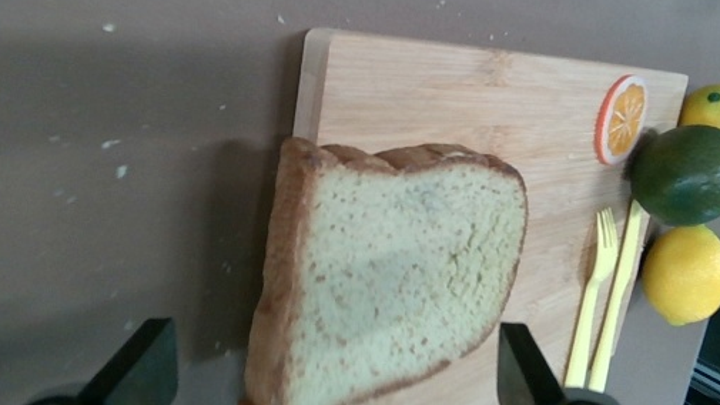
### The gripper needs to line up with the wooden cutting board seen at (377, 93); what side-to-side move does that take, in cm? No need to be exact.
right by 1 cm

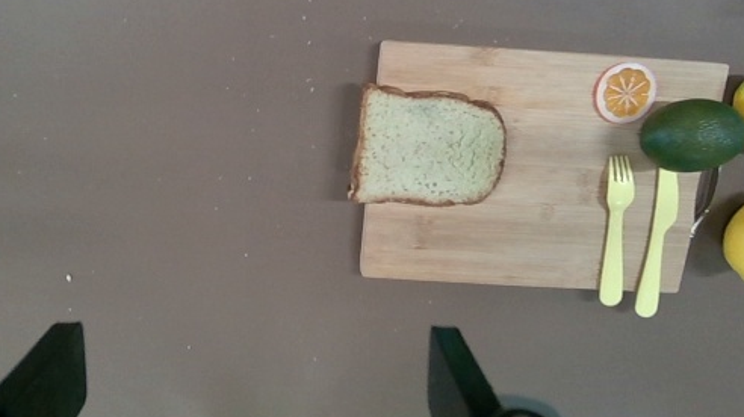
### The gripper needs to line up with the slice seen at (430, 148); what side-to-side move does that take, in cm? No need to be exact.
right by 14 cm

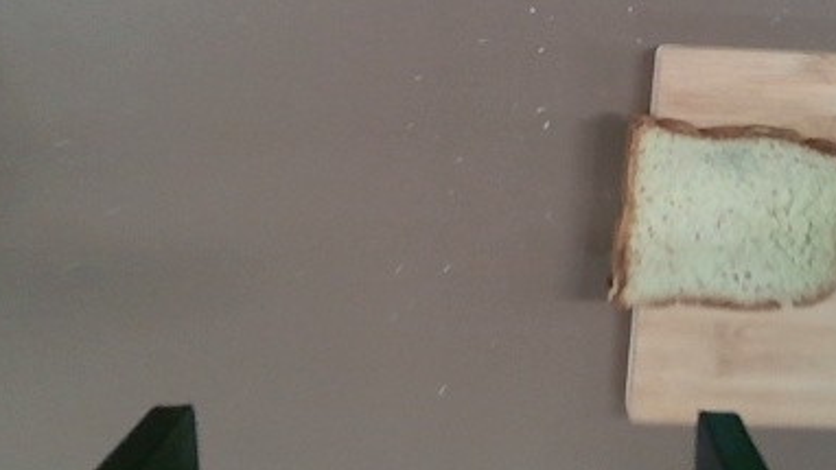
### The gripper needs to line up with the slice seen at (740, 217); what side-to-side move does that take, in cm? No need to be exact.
right by 15 cm

